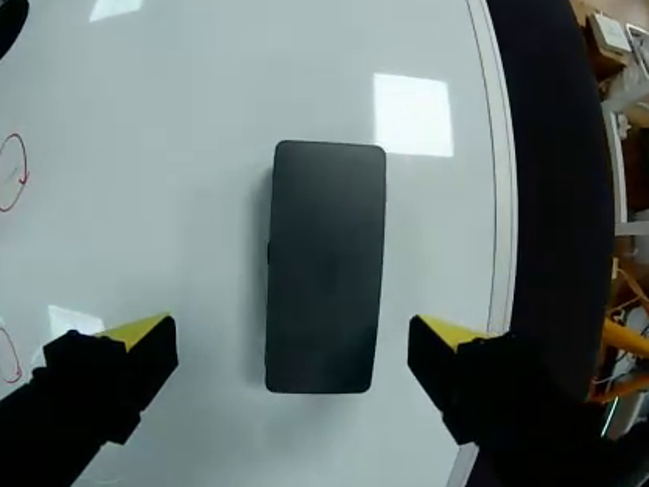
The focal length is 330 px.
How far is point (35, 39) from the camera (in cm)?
19.4
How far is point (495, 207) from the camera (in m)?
0.166
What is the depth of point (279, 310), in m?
0.133
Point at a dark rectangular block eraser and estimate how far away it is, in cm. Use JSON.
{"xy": [330, 185], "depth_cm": 13.8}
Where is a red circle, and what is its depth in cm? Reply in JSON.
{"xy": [5, 209], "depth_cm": 18.2}
